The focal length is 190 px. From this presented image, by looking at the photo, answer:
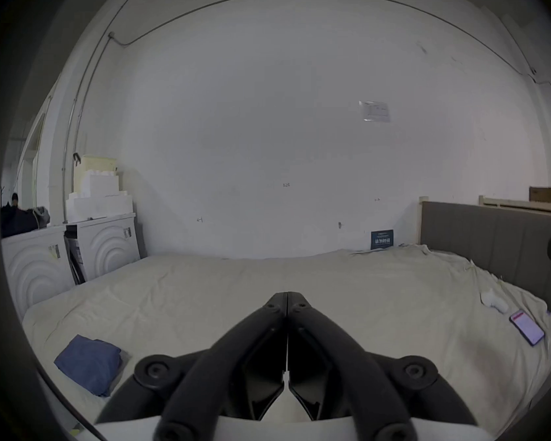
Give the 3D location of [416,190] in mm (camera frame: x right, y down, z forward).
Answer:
(994, -208, 1060)

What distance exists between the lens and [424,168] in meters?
1.026

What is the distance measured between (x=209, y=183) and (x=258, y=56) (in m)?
1.075

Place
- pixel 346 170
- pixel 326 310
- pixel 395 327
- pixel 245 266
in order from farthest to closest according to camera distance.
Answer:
pixel 346 170 > pixel 245 266 > pixel 326 310 > pixel 395 327

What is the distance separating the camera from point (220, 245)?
128.6cm

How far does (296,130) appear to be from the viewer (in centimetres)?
112.5

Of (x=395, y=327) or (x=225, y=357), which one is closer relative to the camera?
(x=225, y=357)

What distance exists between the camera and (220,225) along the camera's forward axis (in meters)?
1.269

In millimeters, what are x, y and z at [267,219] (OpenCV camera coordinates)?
(-50, -10, 1220)

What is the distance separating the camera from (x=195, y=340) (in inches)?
17.00

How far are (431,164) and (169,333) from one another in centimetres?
175.6

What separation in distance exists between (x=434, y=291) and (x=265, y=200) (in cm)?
104.7

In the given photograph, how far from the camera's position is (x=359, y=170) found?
3.636 feet

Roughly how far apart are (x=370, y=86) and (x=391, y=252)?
1.176 meters

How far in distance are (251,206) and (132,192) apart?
1.150 meters

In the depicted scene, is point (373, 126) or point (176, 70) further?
point (176, 70)

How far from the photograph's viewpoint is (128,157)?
4.335ft

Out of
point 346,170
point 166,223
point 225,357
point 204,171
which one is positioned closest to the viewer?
point 225,357

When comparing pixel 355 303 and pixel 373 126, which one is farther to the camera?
pixel 373 126

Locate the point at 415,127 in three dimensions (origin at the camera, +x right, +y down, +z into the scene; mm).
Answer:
(1022, -678, 996)

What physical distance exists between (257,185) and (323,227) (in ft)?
1.679

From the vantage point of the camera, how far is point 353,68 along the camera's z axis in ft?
3.263

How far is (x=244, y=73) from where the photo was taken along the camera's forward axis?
1102 mm
